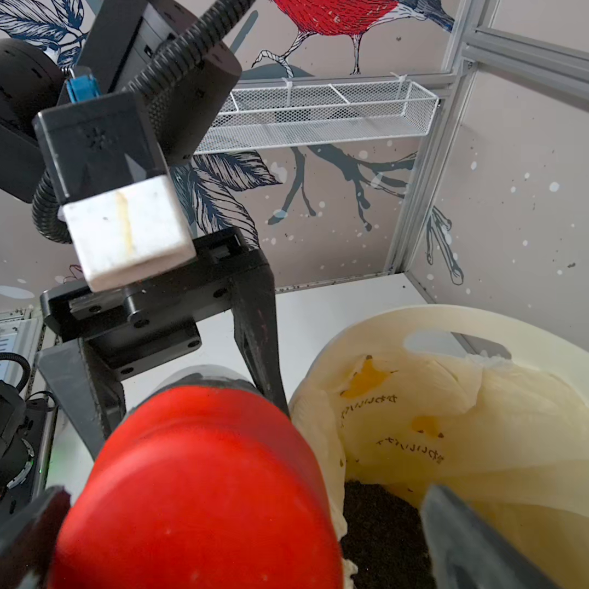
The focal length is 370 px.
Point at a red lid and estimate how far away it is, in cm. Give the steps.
Position in the image: (198, 538)
Opposite edges: (74, 506), (327, 506)
Apparent span = 327 - 74 = 253 px
Physical span: about 5.3 cm
Depth = focal length * physical span / apparent span = 370 * 5.3 / 253 = 7.8 cm
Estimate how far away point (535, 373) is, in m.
0.314
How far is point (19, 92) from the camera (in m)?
0.192
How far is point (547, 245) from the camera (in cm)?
54.0
